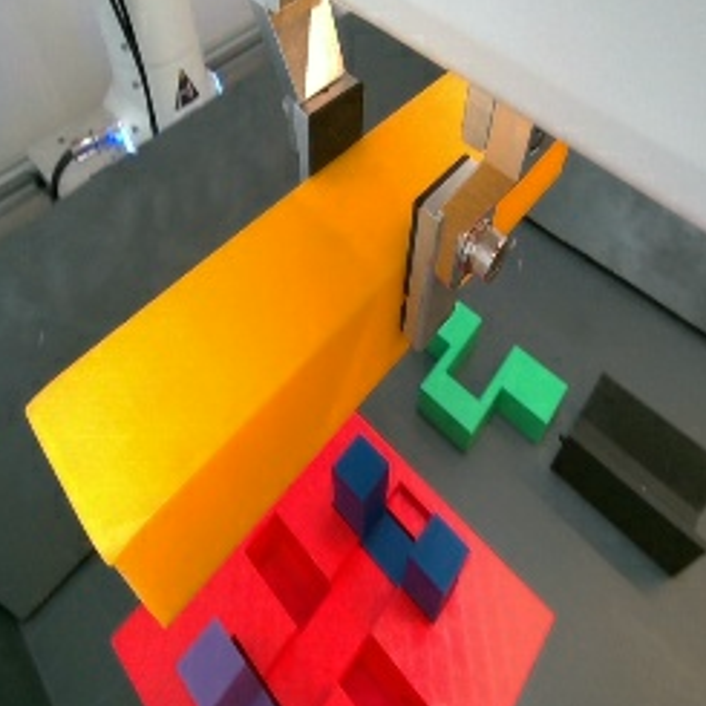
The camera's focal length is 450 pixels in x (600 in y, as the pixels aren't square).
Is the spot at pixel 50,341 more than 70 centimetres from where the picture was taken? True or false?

False.

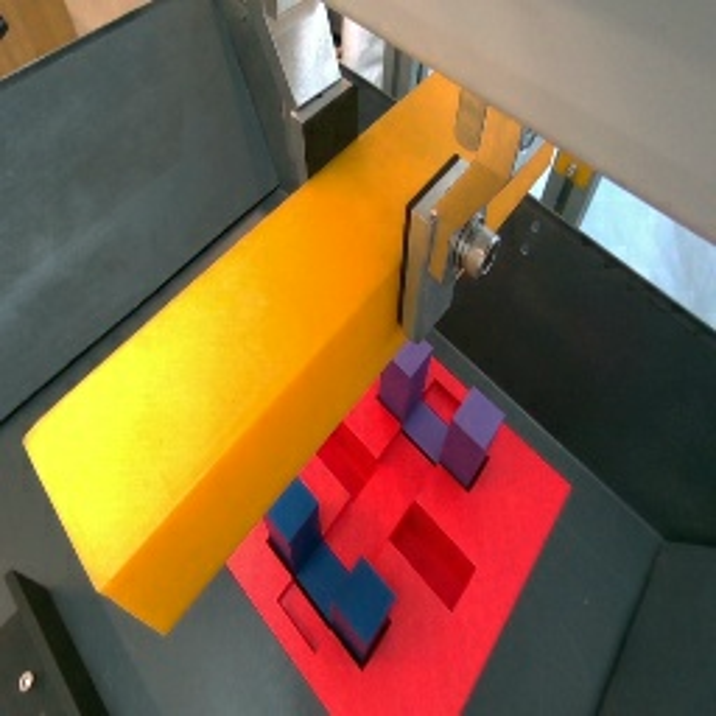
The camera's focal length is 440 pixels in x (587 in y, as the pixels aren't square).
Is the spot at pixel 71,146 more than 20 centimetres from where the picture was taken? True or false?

True.

